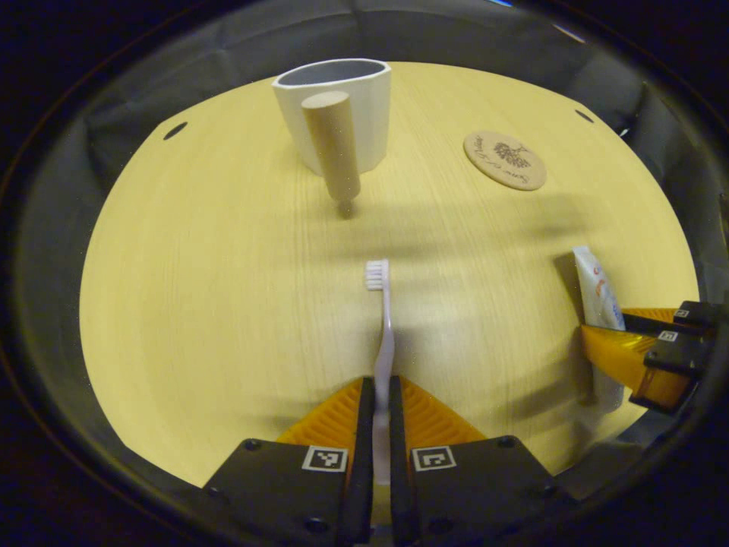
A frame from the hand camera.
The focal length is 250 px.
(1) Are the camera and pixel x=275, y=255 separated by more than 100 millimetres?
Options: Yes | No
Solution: Yes
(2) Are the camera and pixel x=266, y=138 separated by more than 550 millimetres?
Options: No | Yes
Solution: No
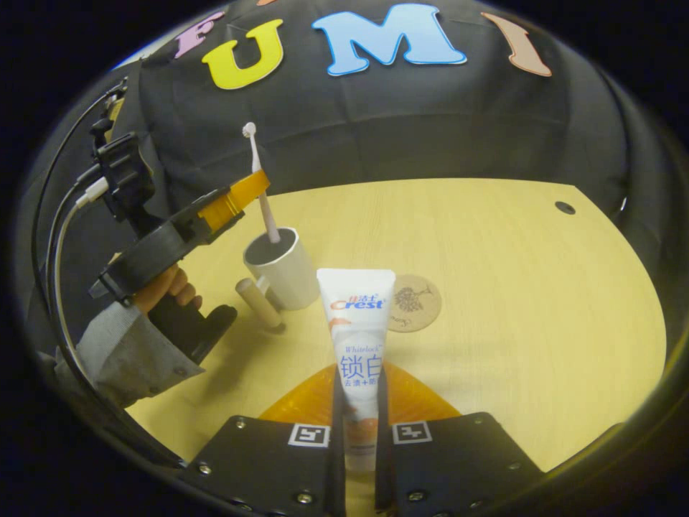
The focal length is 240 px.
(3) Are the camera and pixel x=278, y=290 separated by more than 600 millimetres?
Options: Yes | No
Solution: No
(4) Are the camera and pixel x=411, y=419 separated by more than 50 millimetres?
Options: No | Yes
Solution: Yes
